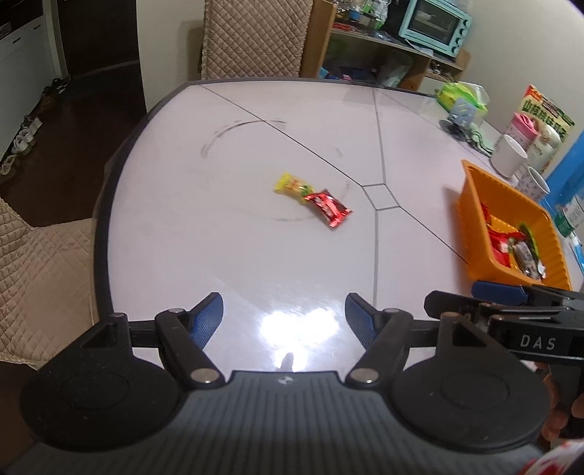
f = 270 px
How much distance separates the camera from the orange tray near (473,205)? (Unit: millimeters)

~340 millimeters

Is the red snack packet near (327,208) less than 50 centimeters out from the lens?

yep

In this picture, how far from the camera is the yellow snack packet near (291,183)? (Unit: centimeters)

~34.8 centimeters

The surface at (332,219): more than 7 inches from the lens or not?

yep

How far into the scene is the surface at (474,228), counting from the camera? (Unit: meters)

~0.331 meters

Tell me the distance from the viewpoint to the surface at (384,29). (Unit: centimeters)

~103.6 centimeters

